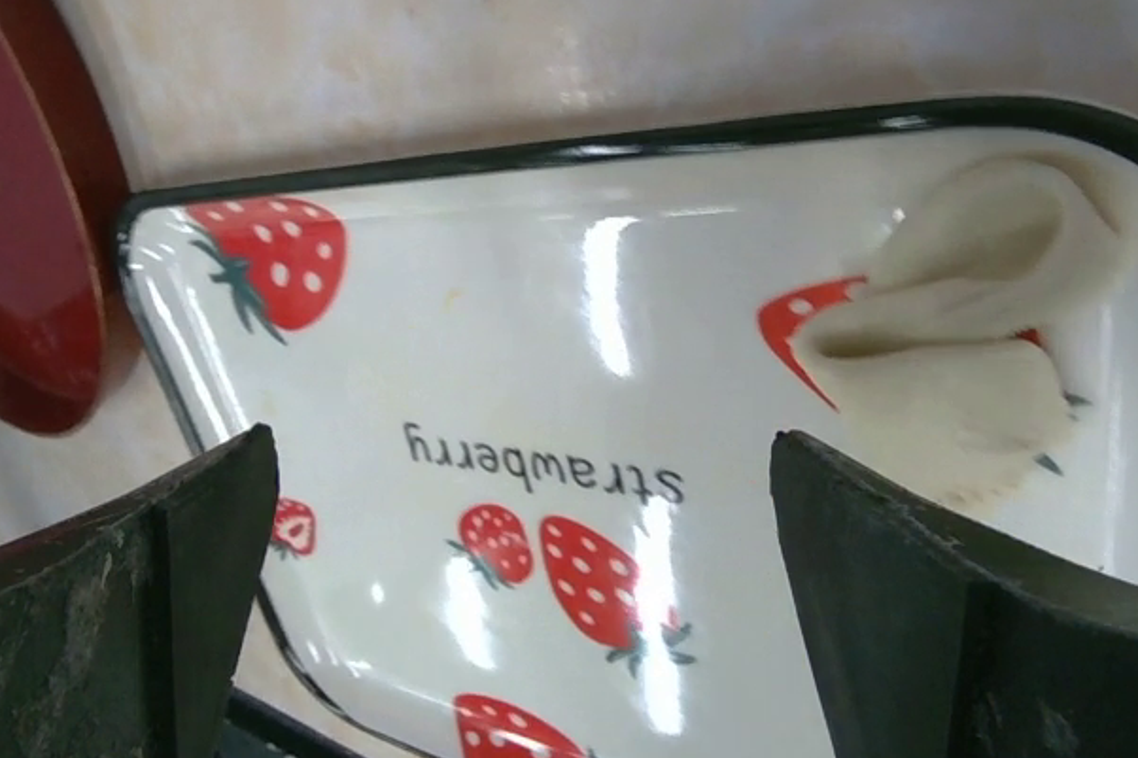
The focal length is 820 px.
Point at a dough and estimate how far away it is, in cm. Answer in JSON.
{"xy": [1002, 254], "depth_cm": 15.3}
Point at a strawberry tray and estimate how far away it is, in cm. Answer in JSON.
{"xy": [496, 320], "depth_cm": 24.5}
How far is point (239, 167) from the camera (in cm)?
28.5
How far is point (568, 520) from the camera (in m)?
0.266
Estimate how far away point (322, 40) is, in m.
0.238
